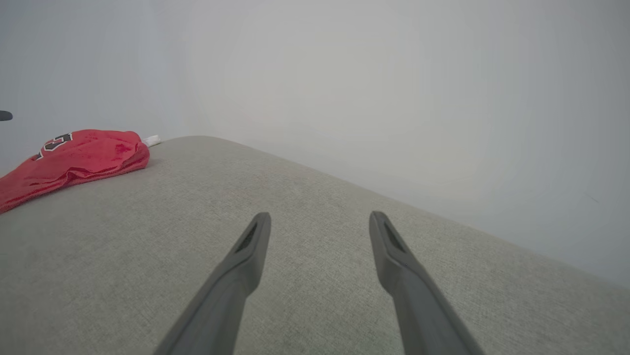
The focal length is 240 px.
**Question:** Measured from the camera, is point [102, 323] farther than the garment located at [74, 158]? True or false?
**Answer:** false

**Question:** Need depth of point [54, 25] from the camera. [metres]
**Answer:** 0.59 m

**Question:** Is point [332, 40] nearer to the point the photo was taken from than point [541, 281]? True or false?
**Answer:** false

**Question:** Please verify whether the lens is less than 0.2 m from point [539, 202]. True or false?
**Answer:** false

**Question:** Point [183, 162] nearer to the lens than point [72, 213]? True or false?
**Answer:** false

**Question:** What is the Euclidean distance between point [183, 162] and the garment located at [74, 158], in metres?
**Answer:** 0.17 m

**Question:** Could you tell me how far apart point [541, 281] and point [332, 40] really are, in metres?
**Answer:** 0.43 m

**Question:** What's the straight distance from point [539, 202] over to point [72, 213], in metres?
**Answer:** 0.64 m

